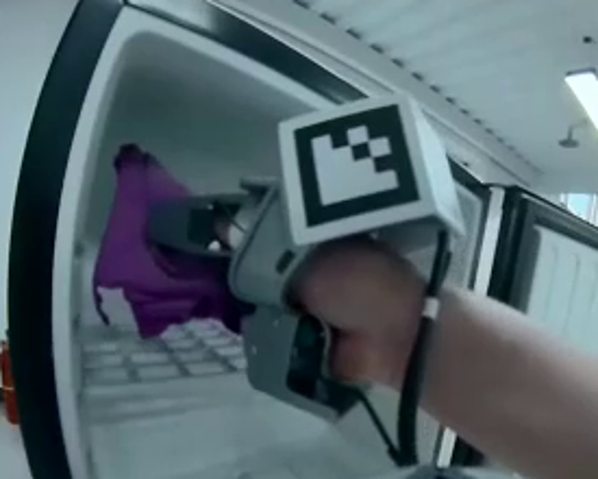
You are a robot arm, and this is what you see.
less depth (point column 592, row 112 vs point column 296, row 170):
Point column 296, row 170
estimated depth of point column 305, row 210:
6.1 inches
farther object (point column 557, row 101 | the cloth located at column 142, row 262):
Point column 557, row 101
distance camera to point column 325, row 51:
96.1 inches
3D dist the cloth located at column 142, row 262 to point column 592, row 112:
101.2 inches
